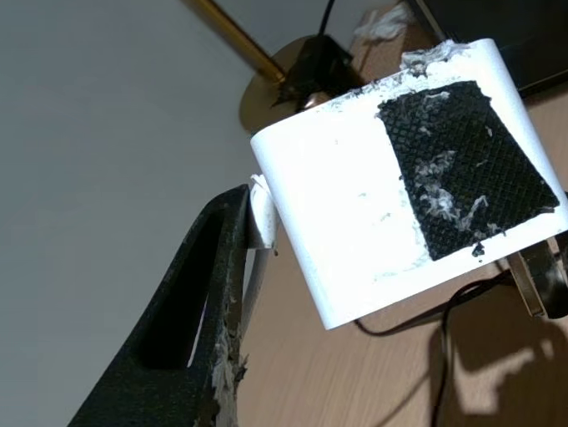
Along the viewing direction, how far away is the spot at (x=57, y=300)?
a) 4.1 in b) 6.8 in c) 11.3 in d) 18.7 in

d)

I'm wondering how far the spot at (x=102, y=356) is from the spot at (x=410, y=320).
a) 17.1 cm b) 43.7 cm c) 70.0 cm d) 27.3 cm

d)

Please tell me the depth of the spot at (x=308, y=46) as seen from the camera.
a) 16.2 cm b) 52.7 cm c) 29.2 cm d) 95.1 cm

b)

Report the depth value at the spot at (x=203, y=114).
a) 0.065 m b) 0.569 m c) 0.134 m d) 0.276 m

b)

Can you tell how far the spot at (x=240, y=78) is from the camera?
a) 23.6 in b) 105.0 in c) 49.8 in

a)

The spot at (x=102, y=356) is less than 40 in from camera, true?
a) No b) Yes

b)

